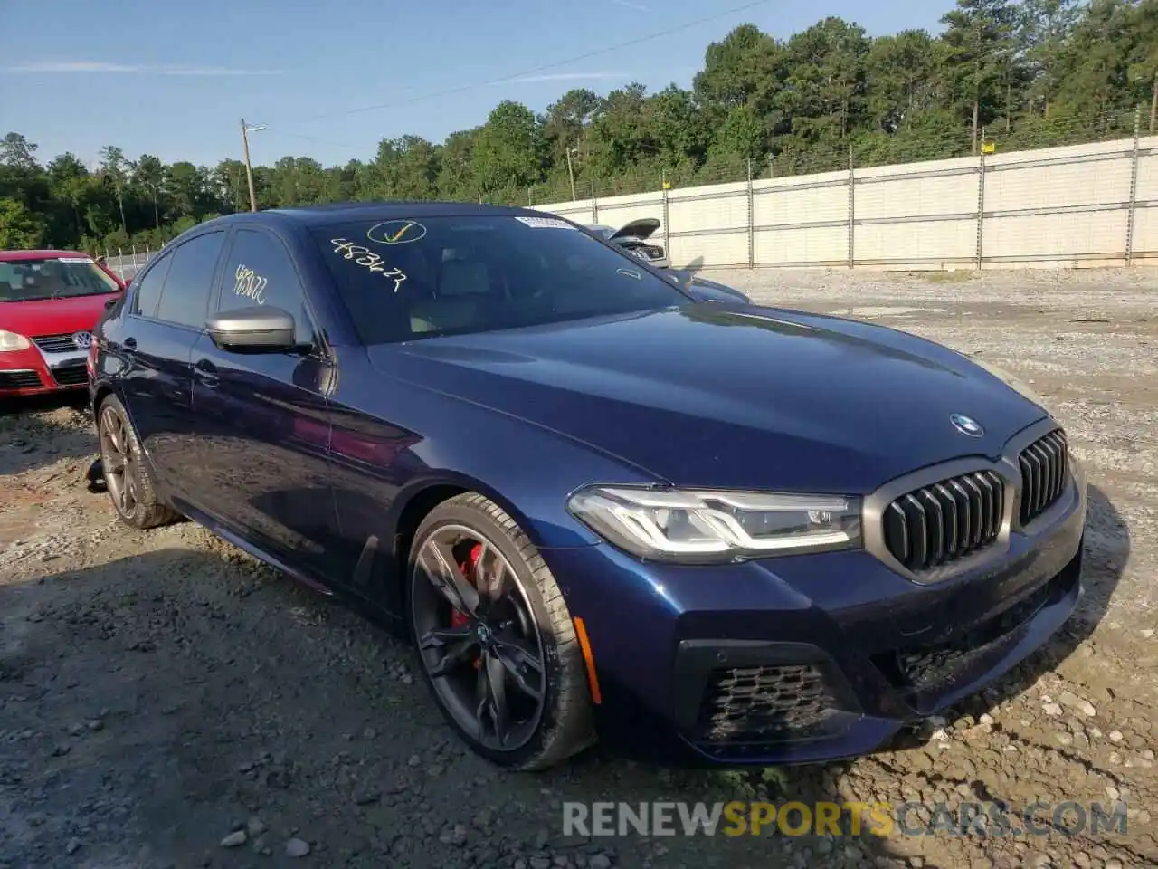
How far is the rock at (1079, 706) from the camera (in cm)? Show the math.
Opposite edges: (1058, 696), (1096, 714)
Actual size ≈ 12.8 cm
Size in pixels = sqrt((1096 - 1058)^2 + (714 - 696)^2) = 42 px
Focal length ≈ 890 px
Distance from the camera = focal length * actual size / size in pixels = 890 * 12.8 / 42 = 271.2 cm
